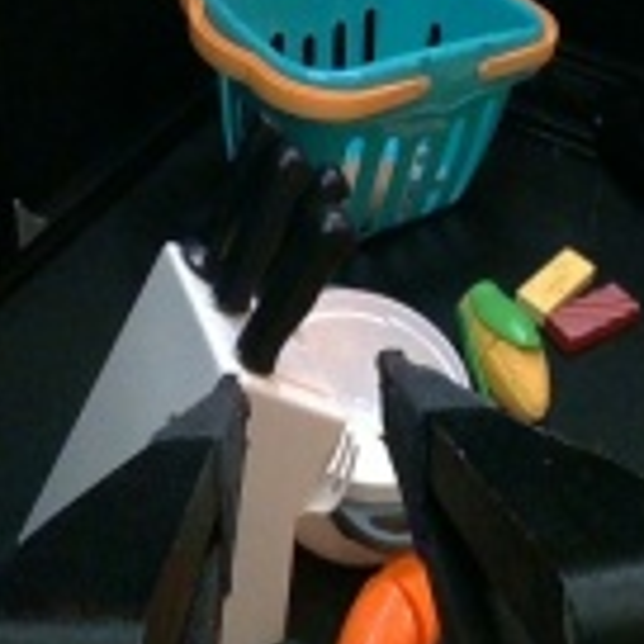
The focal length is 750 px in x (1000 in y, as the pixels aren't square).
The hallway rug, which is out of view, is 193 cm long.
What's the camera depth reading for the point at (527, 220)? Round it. 67cm
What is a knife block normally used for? It is used for storing kitchen knives safely and keeping them within reach.
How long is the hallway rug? The hallway rug is 193 cm long.
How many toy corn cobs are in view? Just one.
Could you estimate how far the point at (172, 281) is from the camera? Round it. 32cm
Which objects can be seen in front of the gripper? There is a teal basket with an orange rim, a white knife block with black-handled knives, a round container with a pale lid, a toy corn cob, a yellow block, a dark red block and an orange object.
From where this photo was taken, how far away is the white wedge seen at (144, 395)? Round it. 31cm
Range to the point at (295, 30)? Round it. 70cm
